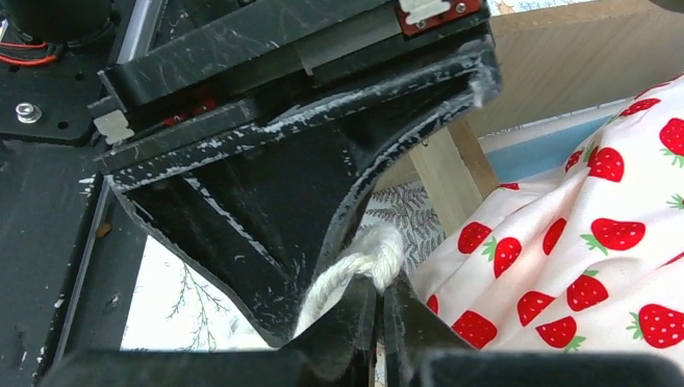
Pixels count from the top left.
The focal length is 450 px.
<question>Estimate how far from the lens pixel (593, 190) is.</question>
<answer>15.5 centimeters</answer>
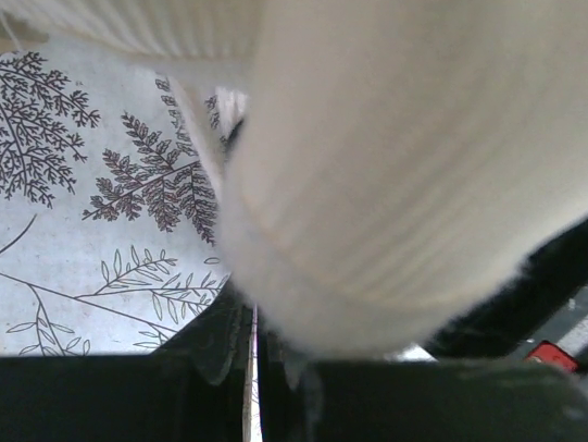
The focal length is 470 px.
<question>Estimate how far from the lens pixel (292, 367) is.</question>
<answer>7.0 centimeters</answer>
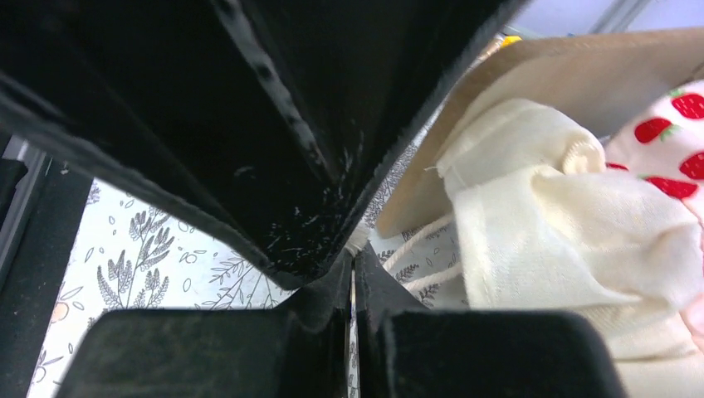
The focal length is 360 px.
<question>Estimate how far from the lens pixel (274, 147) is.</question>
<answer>5.9 centimeters</answer>
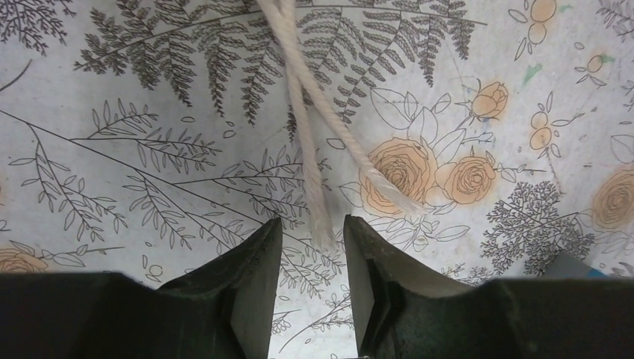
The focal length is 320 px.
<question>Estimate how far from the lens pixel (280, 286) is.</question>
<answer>16.3 centimeters</answer>
